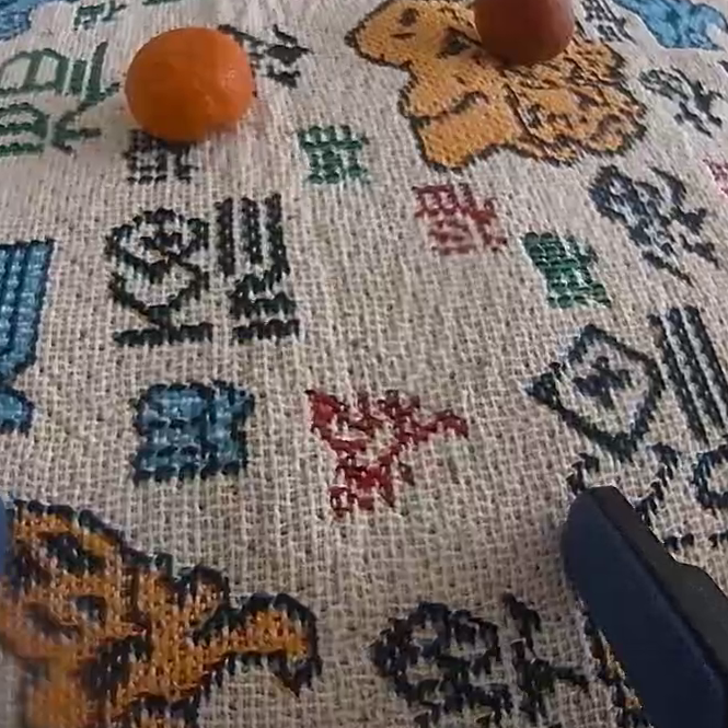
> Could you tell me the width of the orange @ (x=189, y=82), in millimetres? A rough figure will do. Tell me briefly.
Something like 32 mm.
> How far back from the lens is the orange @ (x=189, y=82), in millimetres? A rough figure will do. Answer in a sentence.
That's 155 mm.
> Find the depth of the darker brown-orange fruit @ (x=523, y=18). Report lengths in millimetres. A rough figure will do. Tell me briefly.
About 178 mm.
